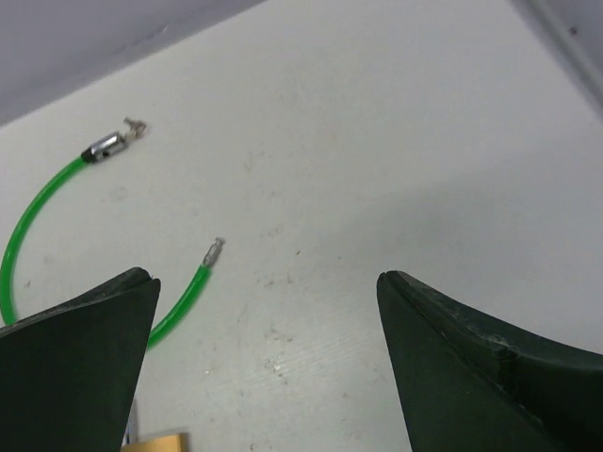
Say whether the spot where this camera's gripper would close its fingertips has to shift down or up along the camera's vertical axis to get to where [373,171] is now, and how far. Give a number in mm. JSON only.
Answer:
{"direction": "up", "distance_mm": 74}

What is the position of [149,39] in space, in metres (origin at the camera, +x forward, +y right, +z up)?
(0.580, -0.223, 0.274)

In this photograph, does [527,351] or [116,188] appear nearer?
[527,351]

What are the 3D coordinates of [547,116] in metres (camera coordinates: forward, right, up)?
(0.411, 0.239, 0.107)

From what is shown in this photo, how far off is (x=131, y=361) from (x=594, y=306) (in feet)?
1.21

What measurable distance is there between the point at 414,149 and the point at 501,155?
0.268 ft

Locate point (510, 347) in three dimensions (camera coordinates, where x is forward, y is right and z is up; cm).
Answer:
(7.8, 3.9, -2.2)

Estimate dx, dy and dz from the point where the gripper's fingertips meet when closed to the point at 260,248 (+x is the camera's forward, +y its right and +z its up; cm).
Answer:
(28.3, -3.0, -0.5)

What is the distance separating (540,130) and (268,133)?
280 millimetres

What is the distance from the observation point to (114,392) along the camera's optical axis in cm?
10.9

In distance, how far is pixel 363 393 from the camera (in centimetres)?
36.1

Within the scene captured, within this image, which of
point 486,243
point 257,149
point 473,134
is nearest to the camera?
point 486,243

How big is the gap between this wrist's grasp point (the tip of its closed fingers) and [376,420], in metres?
0.26

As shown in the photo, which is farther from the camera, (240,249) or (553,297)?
(240,249)

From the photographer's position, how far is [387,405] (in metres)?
0.35

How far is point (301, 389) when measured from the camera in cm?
37.3

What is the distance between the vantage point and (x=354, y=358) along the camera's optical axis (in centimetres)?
37.3

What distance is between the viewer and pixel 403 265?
39.2cm

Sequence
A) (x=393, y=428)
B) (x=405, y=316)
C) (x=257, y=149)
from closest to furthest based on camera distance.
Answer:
(x=405, y=316), (x=393, y=428), (x=257, y=149)

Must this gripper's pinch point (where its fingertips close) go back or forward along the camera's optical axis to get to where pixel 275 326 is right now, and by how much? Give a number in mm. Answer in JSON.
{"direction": "forward", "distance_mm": 250}

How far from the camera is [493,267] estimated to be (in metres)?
0.37

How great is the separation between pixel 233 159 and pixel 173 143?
9.0 centimetres

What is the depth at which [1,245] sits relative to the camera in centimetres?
51.8

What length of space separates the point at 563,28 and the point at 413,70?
158 millimetres

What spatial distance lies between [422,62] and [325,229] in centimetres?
22.1

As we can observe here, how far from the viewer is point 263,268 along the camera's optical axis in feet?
1.39

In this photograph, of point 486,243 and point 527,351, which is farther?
point 486,243
